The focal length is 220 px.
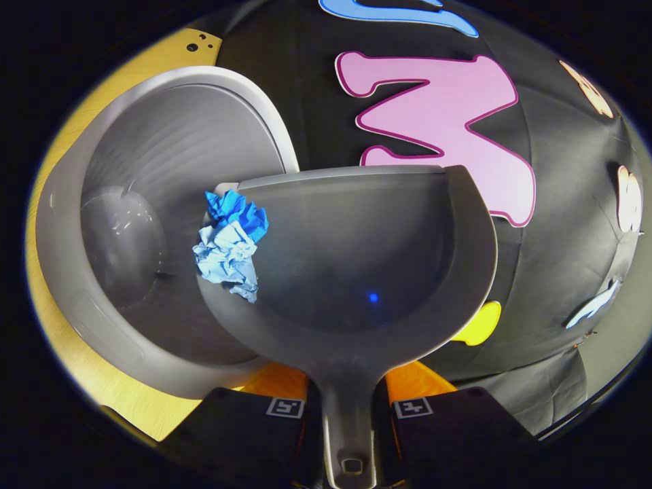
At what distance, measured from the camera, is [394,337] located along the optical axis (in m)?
0.115

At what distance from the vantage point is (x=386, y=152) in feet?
0.907

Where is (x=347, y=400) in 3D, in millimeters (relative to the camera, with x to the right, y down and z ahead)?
(8, 79, 73)

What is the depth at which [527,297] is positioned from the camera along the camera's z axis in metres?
0.317

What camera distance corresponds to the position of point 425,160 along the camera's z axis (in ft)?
0.885

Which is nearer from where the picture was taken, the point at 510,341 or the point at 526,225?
the point at 526,225

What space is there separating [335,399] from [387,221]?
0.129m

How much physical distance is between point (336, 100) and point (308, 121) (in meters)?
0.058

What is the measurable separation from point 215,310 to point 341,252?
0.314ft

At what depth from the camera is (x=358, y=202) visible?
15.2 centimetres

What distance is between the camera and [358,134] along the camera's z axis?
0.274 meters

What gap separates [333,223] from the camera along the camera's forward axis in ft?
0.504

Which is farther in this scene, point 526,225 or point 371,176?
point 526,225

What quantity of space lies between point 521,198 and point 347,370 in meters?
0.389

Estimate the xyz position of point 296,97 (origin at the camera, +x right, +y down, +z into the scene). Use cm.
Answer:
(-5.3, -26.3, 26.7)

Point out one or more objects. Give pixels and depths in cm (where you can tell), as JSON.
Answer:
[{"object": "grey dustpan", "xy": [357, 272], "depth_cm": 14.7}, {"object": "pale garbage bin", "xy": [113, 224]}]

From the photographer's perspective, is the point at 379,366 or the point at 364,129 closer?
the point at 379,366

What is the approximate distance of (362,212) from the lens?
0.497 ft
